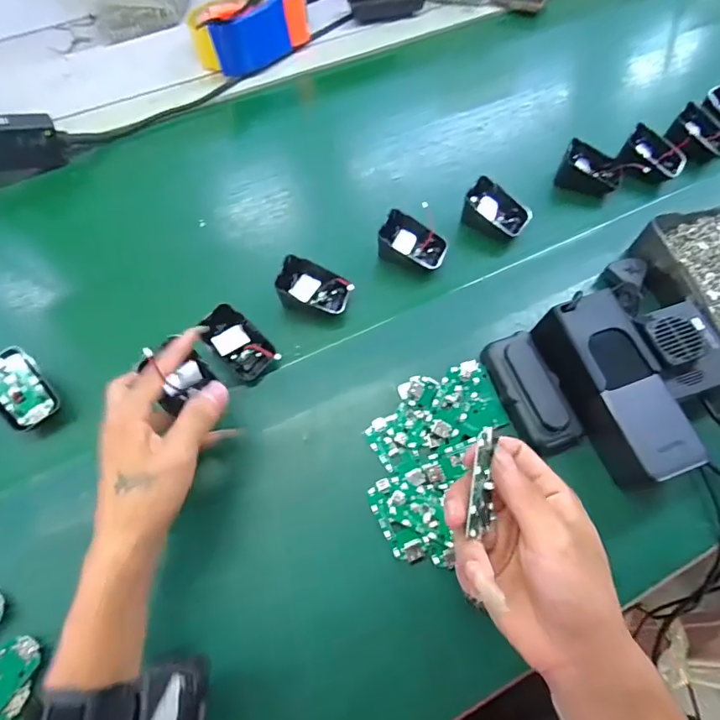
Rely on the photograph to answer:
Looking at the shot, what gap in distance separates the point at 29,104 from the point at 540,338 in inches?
27.69

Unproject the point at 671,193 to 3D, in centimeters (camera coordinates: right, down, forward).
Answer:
(37.9, -20.2, 56.5)

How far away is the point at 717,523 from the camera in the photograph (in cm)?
37.9

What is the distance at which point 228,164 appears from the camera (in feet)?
2.261

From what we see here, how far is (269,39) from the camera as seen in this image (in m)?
0.621

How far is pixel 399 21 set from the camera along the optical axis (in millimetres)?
687

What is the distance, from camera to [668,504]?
0.388 meters

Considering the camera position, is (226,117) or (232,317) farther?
(226,117)

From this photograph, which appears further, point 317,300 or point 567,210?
point 567,210

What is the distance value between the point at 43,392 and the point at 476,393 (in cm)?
37.6

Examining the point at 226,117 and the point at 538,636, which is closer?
the point at 538,636

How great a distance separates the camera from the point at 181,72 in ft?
2.141

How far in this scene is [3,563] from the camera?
0.360 m

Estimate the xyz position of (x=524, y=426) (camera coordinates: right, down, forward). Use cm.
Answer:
(14.1, 5.7, 39.8)

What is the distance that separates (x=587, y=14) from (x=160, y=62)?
753mm

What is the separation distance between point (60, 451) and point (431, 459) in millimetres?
329

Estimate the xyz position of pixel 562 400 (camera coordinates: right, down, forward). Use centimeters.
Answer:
(17.1, 3.4, 39.3)

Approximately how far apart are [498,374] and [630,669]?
0.747 feet

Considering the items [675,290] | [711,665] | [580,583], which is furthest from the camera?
[711,665]

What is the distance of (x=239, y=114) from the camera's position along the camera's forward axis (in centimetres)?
66.2

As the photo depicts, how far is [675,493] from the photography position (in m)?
0.387

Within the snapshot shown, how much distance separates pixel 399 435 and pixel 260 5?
0.588m

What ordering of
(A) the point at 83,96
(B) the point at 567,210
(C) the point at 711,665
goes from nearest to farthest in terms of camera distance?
(B) the point at 567,210 → (A) the point at 83,96 → (C) the point at 711,665
